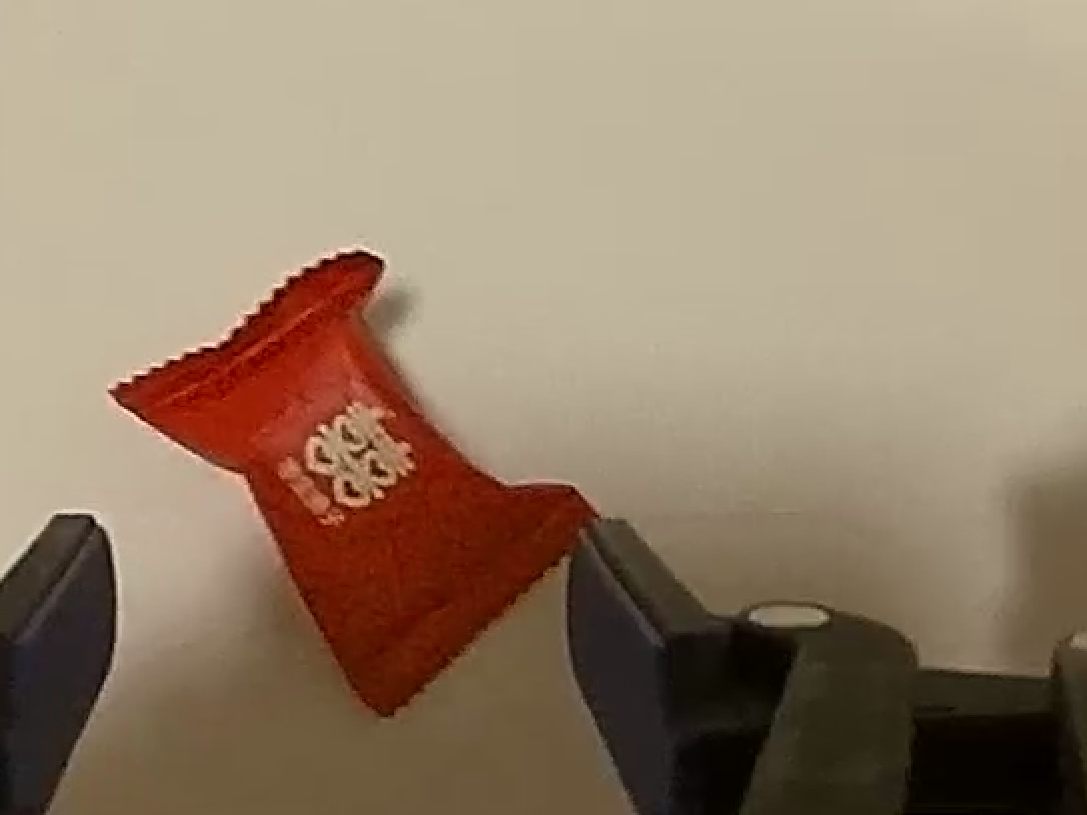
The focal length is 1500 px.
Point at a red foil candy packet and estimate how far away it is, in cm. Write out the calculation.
Pixel: (404, 544)
Edge pixels: (245, 320), (491, 622)
Size in pixels = √((491 - 245)² + (622 - 320)²) = 390 px
Real size ≈ 6.3 cm
Depth = focal length · real size / size in pixels = 1500 · 6.3 / 390 = 24.2 cm
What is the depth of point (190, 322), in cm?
26.5
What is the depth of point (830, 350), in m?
0.266
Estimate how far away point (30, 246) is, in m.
0.272
